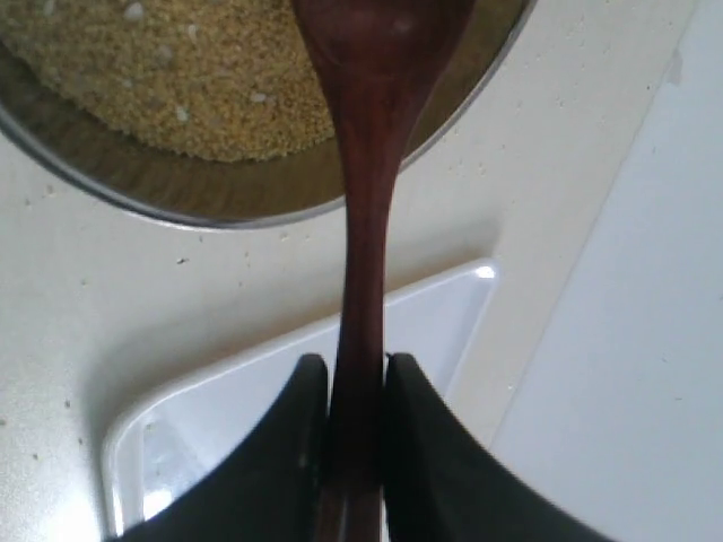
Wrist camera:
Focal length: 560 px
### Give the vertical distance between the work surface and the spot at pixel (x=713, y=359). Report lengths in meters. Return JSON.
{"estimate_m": 0.126}

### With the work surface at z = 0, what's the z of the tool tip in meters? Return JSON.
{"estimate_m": 0.107}

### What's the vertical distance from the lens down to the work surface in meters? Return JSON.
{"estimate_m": 0.158}

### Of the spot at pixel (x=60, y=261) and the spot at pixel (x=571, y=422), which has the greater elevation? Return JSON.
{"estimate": "spot at pixel (x=571, y=422)"}

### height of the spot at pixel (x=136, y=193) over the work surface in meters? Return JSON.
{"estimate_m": 0.064}

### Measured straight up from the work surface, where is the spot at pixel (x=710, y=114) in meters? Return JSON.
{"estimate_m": 0.039}

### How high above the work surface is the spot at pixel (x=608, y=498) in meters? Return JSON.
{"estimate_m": 0.129}

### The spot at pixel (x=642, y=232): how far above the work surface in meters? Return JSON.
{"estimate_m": 0.037}

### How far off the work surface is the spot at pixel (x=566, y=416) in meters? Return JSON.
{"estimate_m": 0.057}

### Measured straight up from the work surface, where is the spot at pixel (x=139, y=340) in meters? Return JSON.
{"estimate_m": 0.000}

